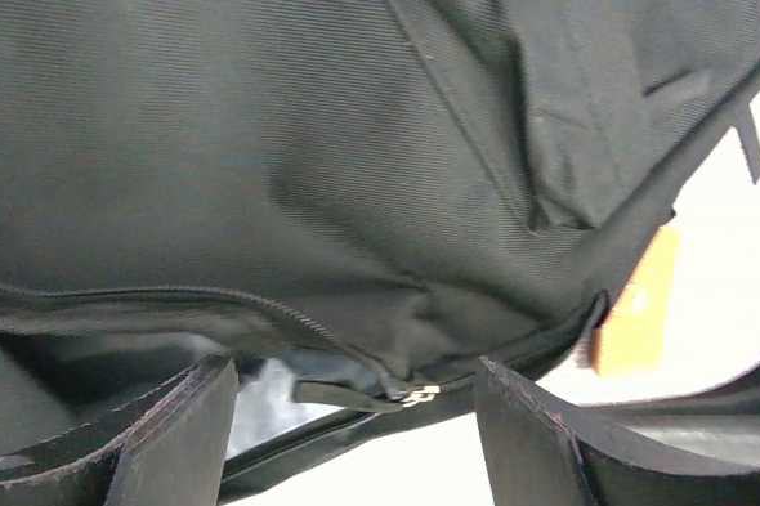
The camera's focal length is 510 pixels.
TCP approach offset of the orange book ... 4.7 in.
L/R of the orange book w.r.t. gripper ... Right.
